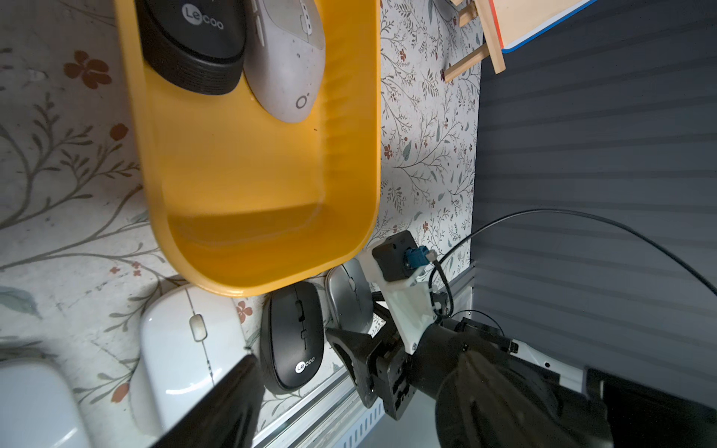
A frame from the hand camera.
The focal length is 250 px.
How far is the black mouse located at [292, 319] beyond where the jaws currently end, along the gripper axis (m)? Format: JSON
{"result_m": 0.097}
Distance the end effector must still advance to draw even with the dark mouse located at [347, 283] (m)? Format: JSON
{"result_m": 0.156}
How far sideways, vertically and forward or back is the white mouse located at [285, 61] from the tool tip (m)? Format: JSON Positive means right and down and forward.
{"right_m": -0.049, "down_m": -0.104, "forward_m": 0.139}
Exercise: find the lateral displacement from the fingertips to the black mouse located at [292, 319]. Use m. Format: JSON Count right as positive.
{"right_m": -0.056}
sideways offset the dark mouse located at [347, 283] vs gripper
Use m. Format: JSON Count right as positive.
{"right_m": -0.010}
